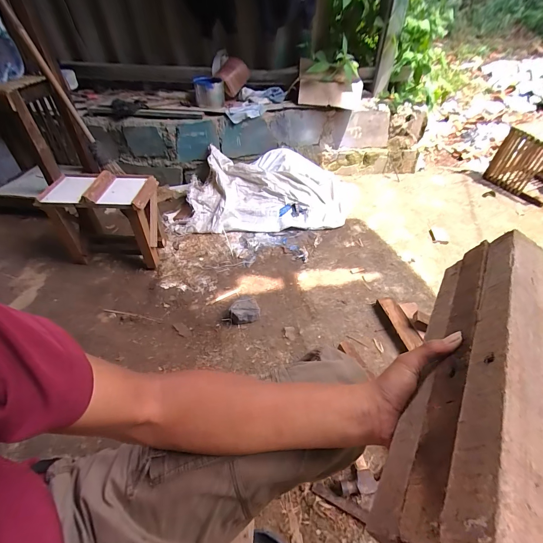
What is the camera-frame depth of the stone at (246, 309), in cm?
103.4
